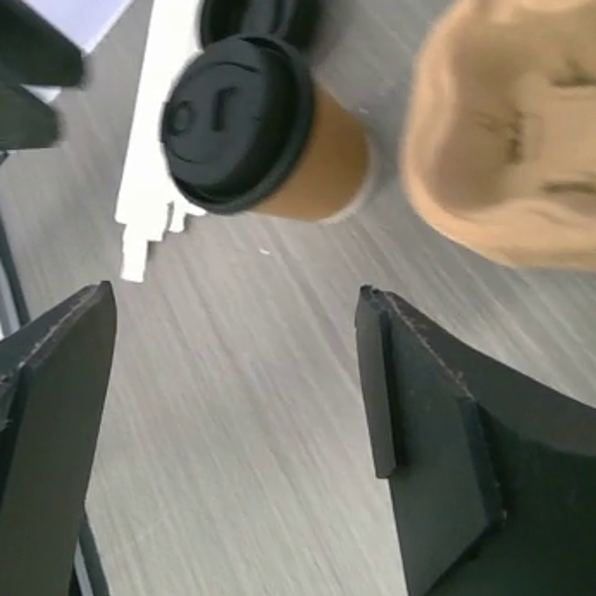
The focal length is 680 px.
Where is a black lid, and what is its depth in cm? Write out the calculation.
Position in the image: (240, 107)
Opposite edges: (197, 202), (278, 40)
Span in the image = √((278 − 197)² + (202 − 40)²) = 181 px
True span ≈ 8.4 cm
Depth = focal length × true span / span in the image = 680 × 8.4 / 181 = 31.6 cm
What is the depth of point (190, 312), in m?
0.439
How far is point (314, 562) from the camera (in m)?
0.347
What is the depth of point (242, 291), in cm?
41.5
